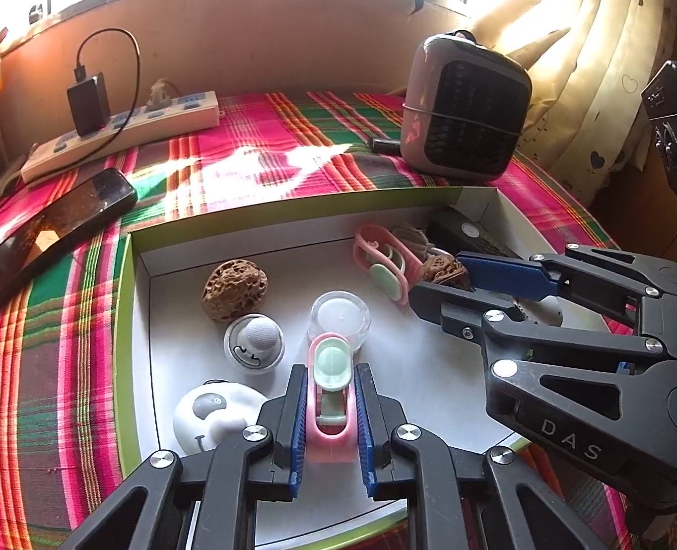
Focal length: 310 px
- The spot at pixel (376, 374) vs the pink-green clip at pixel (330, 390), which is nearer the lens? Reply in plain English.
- From the camera's viewpoint, the closer of the spot at pixel (376, 374) and the pink-green clip at pixel (330, 390) is the pink-green clip at pixel (330, 390).
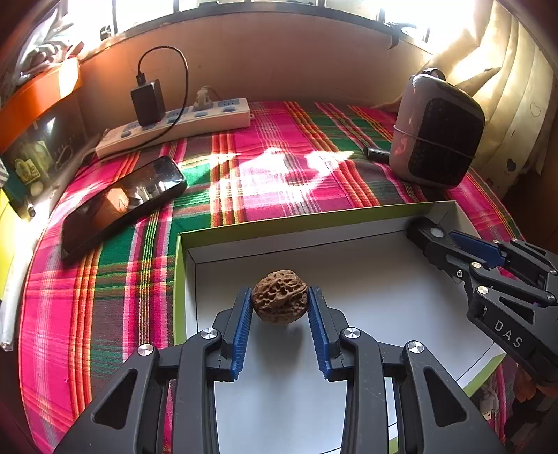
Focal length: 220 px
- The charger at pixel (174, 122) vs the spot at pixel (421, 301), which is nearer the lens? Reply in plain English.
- From the camera's viewpoint, the closer of the charger at pixel (174, 122) and the spot at pixel (421, 301) is the spot at pixel (421, 301).
